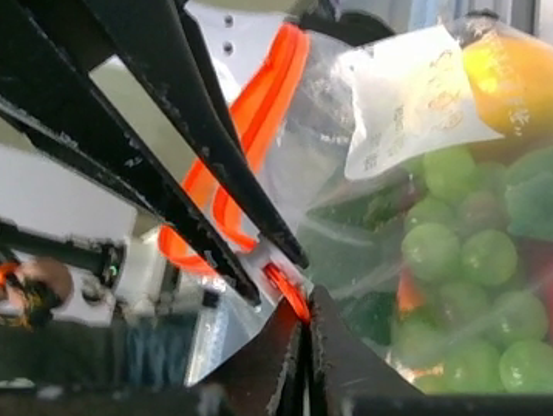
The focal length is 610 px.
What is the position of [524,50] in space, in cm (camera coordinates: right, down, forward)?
(8.9, -5.7, 21.3)

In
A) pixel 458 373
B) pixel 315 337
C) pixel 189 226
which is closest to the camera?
pixel 315 337

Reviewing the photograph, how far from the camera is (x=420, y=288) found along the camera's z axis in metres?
0.201

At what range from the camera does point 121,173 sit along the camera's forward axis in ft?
0.418

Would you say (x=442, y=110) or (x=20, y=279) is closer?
(x=442, y=110)

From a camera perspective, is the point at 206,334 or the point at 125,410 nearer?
the point at 125,410

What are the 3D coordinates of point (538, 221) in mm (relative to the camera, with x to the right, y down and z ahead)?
(86, 5, 193)

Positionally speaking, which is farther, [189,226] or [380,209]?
[380,209]

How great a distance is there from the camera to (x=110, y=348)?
1.166 meters

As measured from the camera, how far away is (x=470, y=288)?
197mm

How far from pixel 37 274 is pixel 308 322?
0.982m

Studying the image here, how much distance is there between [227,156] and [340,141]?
0.106m

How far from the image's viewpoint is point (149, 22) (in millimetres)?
115

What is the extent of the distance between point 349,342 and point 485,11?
0.424 metres

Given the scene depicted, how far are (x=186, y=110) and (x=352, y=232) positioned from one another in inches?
4.01

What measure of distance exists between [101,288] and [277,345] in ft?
3.324

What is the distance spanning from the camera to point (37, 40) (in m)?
0.109

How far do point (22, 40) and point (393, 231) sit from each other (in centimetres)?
13.7

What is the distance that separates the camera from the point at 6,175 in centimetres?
203.7

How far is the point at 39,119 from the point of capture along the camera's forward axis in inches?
4.56

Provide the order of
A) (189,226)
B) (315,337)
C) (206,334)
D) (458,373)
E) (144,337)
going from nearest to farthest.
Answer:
1. (315,337)
2. (189,226)
3. (458,373)
4. (206,334)
5. (144,337)

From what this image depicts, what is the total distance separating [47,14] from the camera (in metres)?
0.112

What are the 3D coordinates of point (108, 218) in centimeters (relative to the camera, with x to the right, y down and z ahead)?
(-58.2, 3.9, 214.2)
